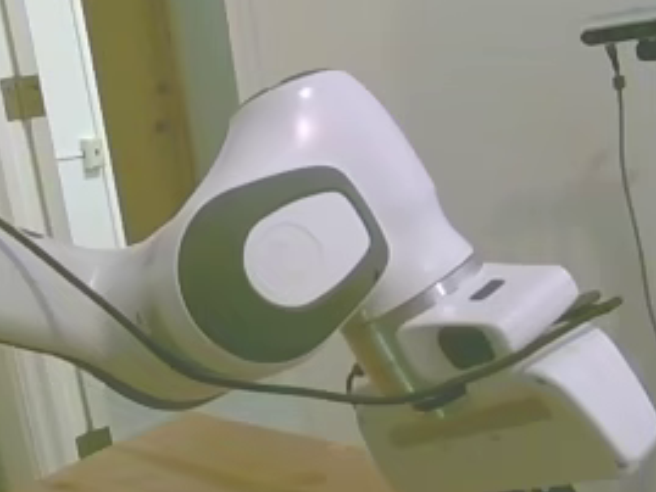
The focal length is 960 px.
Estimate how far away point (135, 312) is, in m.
0.485
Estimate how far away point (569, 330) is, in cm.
47.3
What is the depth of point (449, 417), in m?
0.542
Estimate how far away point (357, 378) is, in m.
0.614
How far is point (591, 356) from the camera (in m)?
0.465
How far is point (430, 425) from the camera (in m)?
0.559
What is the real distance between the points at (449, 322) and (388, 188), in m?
0.076
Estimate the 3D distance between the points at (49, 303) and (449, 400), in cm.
21.9
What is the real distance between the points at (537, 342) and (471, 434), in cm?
8.5
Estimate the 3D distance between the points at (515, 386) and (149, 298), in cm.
18.7
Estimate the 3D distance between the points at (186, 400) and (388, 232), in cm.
15.0
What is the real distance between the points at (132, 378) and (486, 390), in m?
0.191
